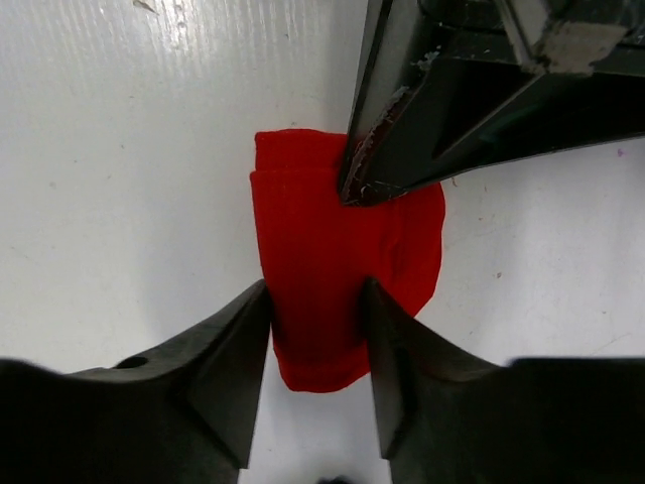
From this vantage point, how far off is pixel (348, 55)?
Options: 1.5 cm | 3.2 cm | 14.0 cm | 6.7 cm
14.0 cm
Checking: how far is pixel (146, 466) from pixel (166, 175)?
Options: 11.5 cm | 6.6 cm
11.5 cm
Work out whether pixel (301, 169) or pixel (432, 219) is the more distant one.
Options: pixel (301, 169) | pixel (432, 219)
pixel (432, 219)
